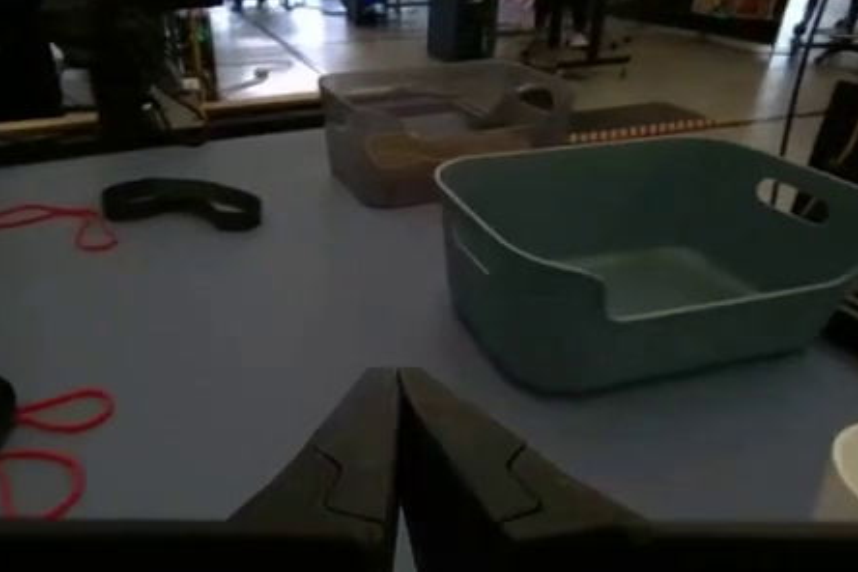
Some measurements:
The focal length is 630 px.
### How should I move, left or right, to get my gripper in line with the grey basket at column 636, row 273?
right

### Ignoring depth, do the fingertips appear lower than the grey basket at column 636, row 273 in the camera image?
yes

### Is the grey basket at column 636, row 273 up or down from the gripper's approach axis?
down

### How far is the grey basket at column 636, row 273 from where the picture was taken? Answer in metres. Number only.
0.401

